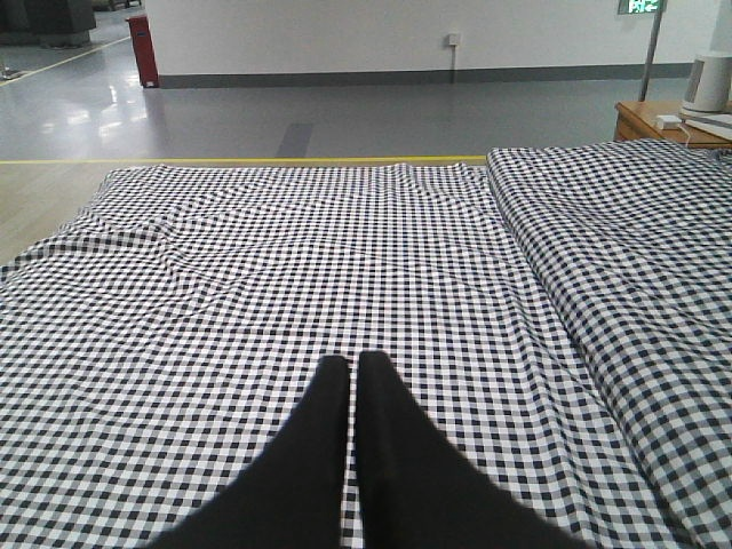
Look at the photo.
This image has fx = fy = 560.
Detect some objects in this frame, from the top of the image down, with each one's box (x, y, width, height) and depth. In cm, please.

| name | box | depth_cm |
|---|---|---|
| black and white checkered tablecloth | [490, 141, 242, 407] | 94.5 |
| black and white checkered tablecloth | [0, 165, 691, 383] | 86.6 |

